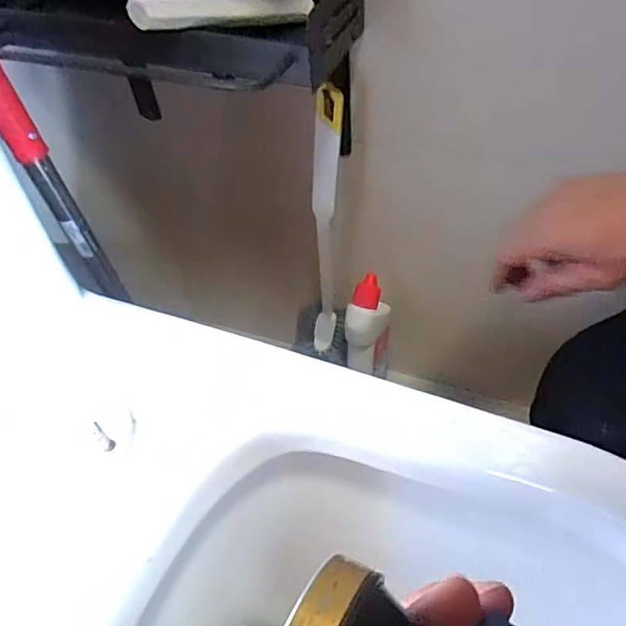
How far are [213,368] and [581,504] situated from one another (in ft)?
0.845

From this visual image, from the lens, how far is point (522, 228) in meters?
0.389

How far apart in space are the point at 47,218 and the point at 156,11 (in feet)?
0.706

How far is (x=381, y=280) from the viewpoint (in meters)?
0.734

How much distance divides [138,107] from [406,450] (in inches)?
19.97

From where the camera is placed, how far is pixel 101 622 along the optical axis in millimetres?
306

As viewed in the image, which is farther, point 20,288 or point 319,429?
point 20,288

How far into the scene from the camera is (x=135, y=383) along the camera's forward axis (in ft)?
1.339

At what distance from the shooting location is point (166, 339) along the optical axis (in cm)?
42.0

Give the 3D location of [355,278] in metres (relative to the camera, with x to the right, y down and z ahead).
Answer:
(0.057, -0.046, 0.726)

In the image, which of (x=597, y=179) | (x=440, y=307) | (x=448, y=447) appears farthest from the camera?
(x=440, y=307)

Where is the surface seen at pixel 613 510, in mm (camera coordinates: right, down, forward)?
(176, 116, 308)

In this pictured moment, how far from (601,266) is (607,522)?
0.170 metres

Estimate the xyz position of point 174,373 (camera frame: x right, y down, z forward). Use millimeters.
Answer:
(-100, 44, 407)

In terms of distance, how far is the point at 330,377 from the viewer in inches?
14.83

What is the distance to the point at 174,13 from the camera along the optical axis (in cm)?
41.1

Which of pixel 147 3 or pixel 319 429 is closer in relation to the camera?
pixel 319 429

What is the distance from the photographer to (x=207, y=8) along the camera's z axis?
0.428m

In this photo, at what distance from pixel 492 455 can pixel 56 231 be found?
43.1cm

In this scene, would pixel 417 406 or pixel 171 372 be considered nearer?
pixel 417 406

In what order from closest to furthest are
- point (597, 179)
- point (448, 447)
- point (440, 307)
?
1. point (448, 447)
2. point (597, 179)
3. point (440, 307)

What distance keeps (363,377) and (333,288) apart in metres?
0.362

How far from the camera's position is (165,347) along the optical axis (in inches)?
16.46
